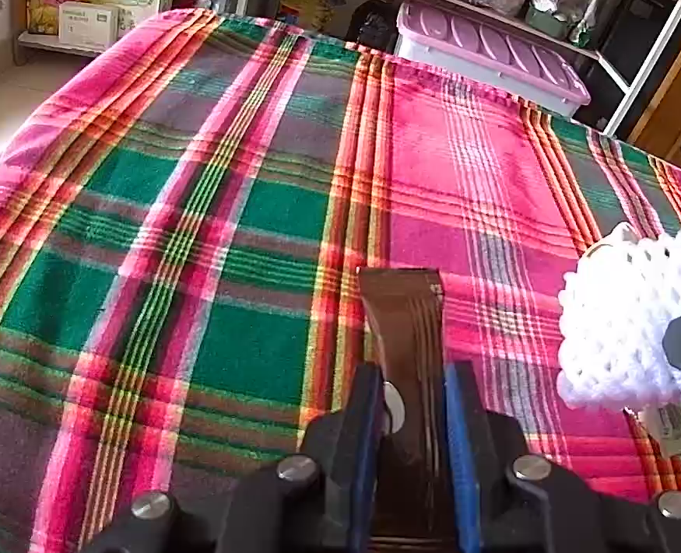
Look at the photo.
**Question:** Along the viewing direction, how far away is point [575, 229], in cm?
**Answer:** roughly 26.6 cm

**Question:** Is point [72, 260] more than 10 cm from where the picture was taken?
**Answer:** yes

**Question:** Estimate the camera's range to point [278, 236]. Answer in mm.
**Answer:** roughly 203 mm

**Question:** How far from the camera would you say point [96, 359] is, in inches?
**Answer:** roughly 5.6 in

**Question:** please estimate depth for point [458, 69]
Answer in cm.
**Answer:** roughly 105.6 cm

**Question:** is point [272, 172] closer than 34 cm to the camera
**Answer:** yes

